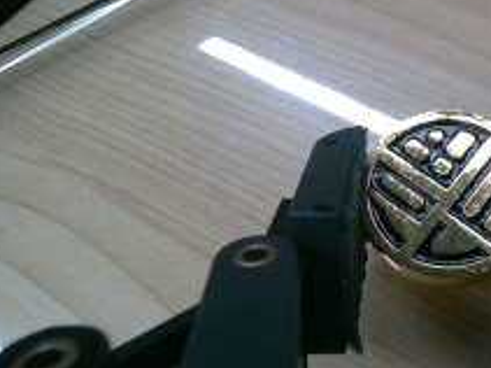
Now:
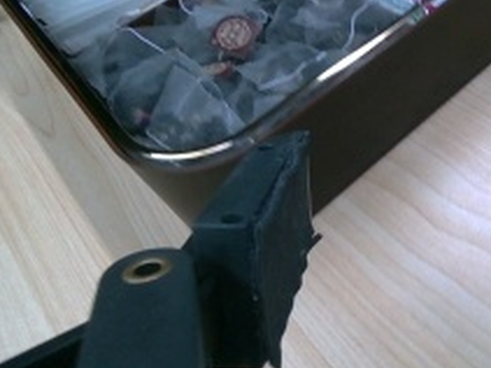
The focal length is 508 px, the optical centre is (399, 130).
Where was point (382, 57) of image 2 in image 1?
out of view
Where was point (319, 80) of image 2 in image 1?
out of view
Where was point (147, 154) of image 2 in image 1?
out of view
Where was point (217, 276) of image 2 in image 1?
on the gripper
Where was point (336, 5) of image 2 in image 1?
out of view
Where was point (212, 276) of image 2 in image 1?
on the gripper
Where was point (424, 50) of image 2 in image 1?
out of view
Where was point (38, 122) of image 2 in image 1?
out of view
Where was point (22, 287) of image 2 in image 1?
out of view
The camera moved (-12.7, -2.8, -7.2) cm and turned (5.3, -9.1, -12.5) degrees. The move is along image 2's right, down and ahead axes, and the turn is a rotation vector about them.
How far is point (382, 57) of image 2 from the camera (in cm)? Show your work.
Match in image 1: out of view, so can't triangulate
Depth by eye ≈ 20.6 cm
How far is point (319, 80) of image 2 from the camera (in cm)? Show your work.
Match in image 1: out of view, so can't triangulate
Depth by eye ≈ 19.7 cm
